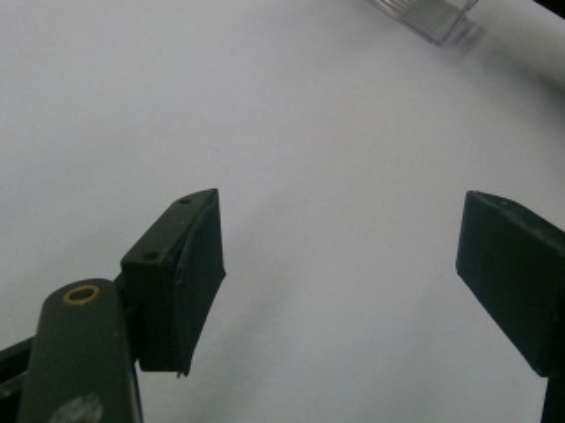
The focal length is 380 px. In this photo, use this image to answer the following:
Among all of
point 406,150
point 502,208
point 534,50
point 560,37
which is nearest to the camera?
point 502,208

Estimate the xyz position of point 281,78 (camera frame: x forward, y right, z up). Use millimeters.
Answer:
(250, 0, 87)

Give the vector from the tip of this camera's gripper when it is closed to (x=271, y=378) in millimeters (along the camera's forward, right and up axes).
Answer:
(40, -20, -64)

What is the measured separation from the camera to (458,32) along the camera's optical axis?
0.354 meters

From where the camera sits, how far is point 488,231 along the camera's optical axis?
9.2cm

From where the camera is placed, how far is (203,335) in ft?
0.502

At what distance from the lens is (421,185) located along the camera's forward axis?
9.10 inches

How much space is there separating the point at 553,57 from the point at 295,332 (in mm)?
415

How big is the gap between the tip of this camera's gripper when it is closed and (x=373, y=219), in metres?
0.102

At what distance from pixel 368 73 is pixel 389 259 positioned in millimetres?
152

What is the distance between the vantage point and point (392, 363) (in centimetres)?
16.6

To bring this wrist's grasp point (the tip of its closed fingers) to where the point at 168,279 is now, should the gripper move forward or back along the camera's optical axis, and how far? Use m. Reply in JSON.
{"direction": "back", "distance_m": 0.040}

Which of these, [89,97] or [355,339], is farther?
[89,97]

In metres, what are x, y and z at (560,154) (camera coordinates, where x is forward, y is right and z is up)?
(0.294, 0.223, 0.046)

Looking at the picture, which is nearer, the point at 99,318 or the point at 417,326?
the point at 99,318

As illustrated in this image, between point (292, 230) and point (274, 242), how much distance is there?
0.47 inches

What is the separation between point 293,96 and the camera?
0.244 metres

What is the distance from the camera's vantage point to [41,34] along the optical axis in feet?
0.711

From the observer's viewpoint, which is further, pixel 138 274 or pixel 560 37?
pixel 560 37

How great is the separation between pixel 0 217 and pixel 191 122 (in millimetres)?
97

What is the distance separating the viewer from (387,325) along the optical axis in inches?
6.91

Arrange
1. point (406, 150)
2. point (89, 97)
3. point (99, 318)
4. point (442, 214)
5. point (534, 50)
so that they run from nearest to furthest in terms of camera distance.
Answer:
point (99, 318), point (89, 97), point (442, 214), point (406, 150), point (534, 50)

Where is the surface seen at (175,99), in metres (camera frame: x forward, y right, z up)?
(0.216, -0.059, 0.062)

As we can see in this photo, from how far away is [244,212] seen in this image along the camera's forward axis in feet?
0.618

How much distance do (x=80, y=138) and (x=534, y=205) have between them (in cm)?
27.7

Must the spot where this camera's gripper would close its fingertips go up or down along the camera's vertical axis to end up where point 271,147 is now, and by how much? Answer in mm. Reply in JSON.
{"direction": "up", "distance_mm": 38}

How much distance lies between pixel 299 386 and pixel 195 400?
4.0 centimetres
